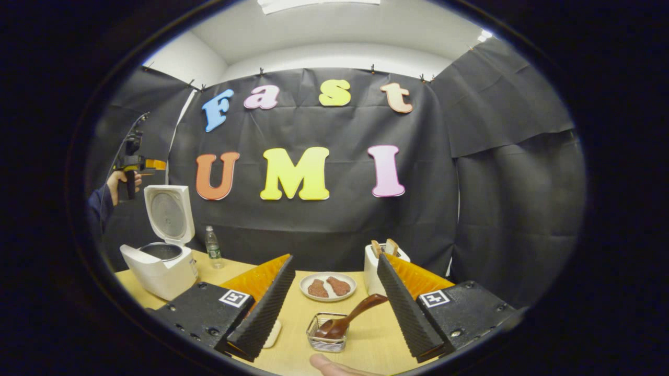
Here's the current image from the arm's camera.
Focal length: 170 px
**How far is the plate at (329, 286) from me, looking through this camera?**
About 0.542 m

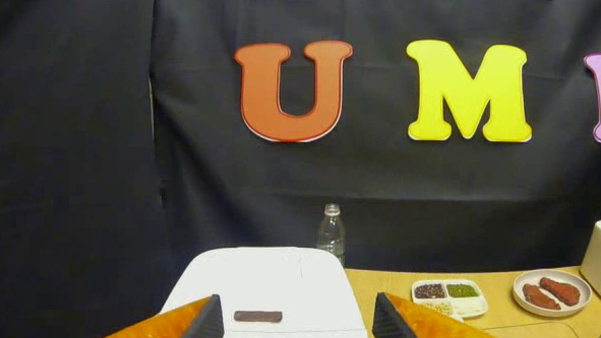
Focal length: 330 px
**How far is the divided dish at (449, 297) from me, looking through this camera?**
About 0.573 m

